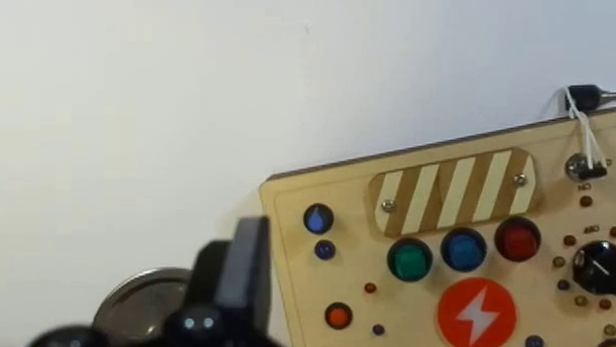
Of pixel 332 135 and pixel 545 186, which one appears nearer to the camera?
pixel 545 186

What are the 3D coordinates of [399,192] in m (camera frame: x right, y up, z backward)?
(0.046, -0.009, -0.368)

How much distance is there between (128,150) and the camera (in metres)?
0.42

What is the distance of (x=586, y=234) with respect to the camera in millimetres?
362

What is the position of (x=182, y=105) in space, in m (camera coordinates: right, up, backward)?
(-0.070, 0.038, -0.416)

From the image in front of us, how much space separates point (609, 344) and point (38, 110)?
332mm

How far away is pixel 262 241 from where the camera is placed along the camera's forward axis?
5.80 inches

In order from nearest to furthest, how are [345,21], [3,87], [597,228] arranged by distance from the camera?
1. [597,228]
2. [345,21]
3. [3,87]

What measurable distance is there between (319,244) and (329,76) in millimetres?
94

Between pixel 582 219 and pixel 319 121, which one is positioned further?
pixel 319 121

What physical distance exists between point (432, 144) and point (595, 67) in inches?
3.72

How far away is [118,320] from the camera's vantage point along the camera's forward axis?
43.3 cm

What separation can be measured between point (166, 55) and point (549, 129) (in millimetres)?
210

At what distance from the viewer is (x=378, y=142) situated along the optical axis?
404 mm

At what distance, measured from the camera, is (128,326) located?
0.43 m

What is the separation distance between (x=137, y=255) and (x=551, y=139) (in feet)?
0.78

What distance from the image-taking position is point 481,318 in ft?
1.21

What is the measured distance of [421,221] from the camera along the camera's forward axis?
36.7cm

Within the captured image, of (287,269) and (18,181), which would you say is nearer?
(287,269)

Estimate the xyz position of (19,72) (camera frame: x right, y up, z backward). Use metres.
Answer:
(-0.164, 0.058, -0.426)

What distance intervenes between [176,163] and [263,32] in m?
0.09

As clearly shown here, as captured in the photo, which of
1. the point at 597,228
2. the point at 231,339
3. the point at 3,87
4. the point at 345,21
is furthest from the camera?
the point at 3,87

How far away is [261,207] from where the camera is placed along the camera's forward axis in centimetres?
41.8
